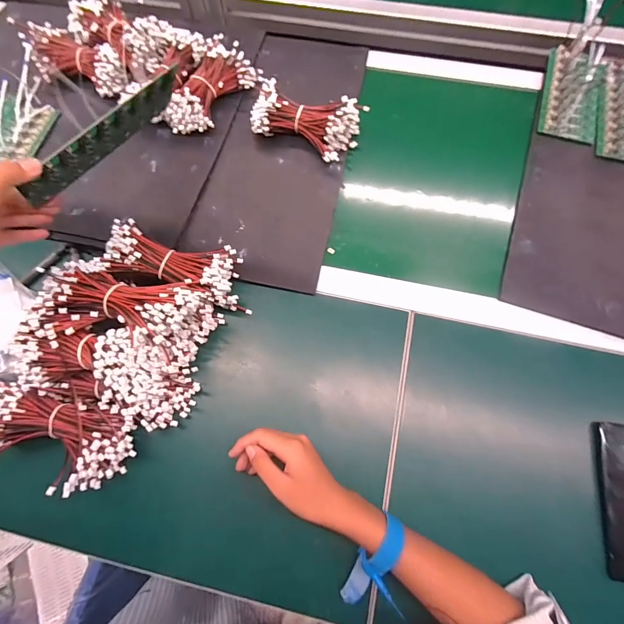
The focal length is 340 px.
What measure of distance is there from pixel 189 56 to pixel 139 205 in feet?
0.85

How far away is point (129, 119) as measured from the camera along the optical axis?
349mm

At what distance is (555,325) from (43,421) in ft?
1.99

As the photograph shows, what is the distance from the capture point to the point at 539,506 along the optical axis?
1.402 feet

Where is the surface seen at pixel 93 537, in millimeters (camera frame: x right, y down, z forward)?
(-238, 246, 372)

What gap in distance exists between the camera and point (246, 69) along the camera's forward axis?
1.806ft

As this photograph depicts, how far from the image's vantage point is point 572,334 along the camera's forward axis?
417 millimetres

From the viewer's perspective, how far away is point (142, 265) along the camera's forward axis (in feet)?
1.35

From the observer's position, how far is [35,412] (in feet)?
1.21

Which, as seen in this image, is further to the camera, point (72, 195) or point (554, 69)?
point (554, 69)

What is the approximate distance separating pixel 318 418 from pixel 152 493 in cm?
20.5

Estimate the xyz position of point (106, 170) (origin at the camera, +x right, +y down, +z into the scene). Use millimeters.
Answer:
(-300, -206, 497)

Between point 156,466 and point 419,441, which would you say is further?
point 419,441

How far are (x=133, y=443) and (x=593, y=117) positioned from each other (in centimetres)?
78.6

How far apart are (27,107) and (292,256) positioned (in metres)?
0.47

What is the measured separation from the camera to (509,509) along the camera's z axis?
46.0 centimetres

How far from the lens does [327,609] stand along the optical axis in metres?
0.34

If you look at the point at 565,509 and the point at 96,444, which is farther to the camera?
the point at 565,509

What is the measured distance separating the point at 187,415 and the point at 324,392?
6.60 inches

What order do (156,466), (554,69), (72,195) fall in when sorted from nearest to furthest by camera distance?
(156,466), (72,195), (554,69)

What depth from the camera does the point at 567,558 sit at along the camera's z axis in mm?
394

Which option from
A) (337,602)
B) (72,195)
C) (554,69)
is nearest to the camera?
(337,602)

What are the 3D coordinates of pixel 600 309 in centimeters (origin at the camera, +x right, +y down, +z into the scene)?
(36.6, -0.3, 43.3)
